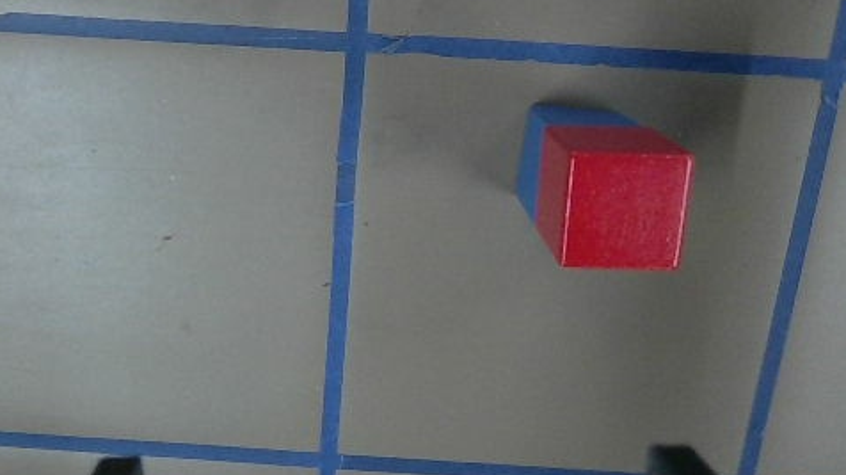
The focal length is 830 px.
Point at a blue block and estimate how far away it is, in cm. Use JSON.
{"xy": [544, 116], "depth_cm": 39.6}
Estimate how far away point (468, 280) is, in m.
0.45
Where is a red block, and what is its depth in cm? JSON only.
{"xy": [615, 184], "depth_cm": 32.8}
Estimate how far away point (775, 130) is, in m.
0.42
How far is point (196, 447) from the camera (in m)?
0.48
